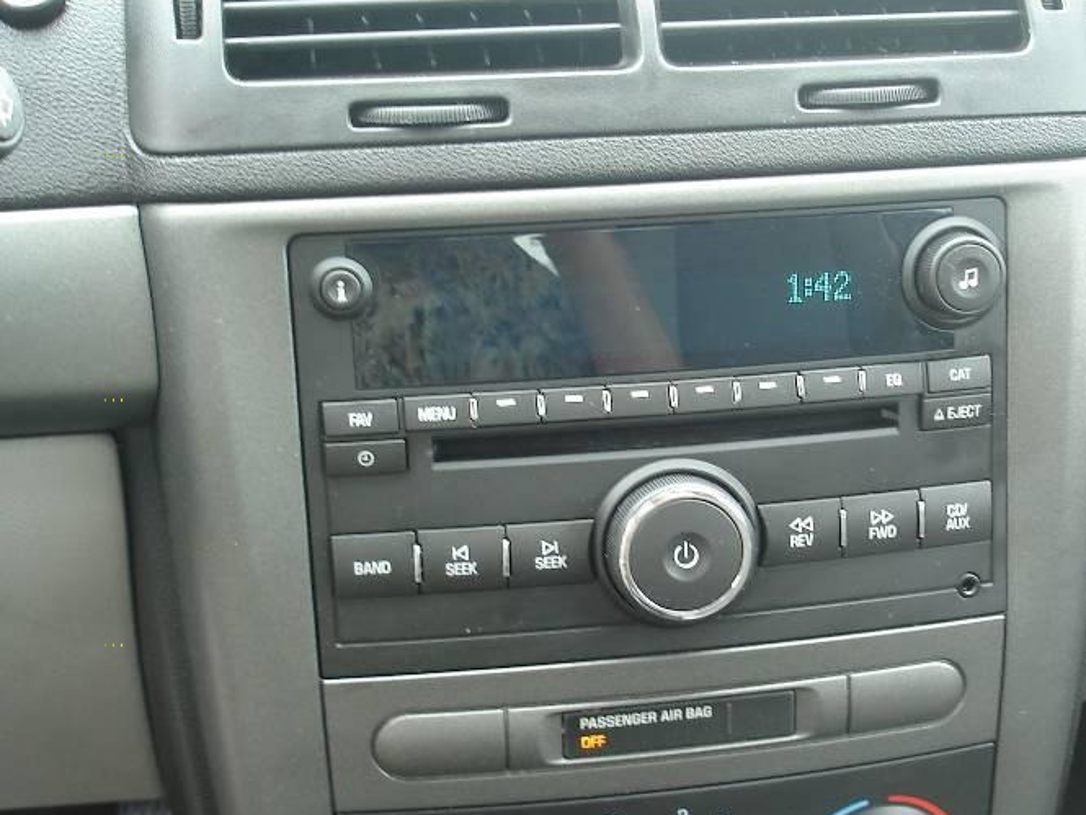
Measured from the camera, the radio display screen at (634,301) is 657mm away.
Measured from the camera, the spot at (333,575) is 663mm away.
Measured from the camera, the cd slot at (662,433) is 665mm away.
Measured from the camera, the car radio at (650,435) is 664mm away.
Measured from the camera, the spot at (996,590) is 705mm away.
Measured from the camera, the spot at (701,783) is 699mm away.
